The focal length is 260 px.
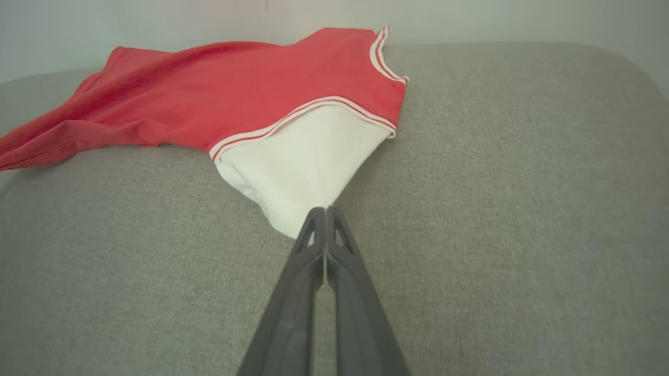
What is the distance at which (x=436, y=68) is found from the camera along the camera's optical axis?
264mm

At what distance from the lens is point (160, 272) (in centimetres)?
17.9

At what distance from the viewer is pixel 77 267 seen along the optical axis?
0.618 feet

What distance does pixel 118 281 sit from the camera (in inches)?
7.06

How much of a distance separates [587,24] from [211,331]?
0.622 metres

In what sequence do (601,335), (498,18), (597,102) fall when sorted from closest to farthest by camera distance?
(601,335)
(597,102)
(498,18)

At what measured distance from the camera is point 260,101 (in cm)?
24.3

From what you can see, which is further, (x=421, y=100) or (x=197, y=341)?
(x=421, y=100)

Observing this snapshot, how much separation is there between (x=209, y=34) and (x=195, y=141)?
14.22 inches

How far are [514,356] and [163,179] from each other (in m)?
0.282

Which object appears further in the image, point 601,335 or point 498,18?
point 498,18

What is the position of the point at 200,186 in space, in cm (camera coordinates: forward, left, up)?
(21.0, 11.2, 1.8)

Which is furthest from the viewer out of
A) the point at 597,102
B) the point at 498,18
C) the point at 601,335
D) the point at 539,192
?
the point at 498,18

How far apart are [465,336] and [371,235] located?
8.1 centimetres

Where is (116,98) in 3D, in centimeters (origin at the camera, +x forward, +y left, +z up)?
(27.4, 24.5, 12.2)

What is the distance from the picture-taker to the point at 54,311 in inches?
6.94

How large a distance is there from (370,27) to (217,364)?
492 millimetres

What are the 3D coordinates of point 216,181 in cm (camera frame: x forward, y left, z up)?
(21.0, 9.9, 2.2)

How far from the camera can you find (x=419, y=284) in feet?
0.523

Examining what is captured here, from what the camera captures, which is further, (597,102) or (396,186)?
(597,102)

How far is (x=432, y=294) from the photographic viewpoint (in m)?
0.156

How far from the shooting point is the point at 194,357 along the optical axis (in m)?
0.155

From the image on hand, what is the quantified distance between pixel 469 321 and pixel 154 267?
21.3 cm
